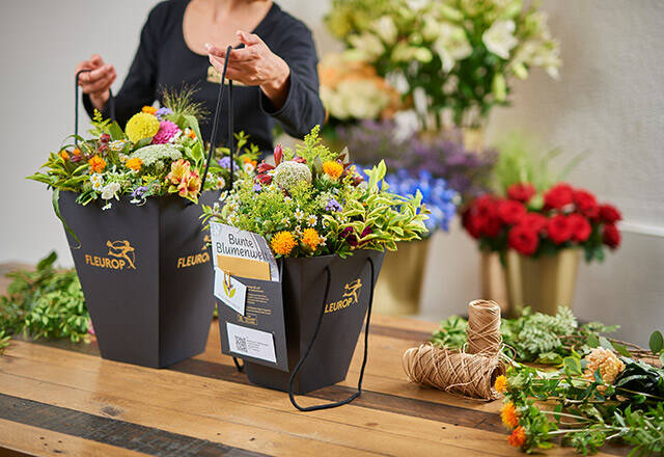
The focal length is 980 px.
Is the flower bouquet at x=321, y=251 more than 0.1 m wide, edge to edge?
Yes.
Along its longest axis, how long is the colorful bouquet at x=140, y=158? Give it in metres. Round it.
Approximately 0.28 m.
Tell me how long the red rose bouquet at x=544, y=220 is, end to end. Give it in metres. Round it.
Approximately 0.31 m.
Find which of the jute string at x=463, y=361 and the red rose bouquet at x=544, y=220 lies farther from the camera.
The red rose bouquet.
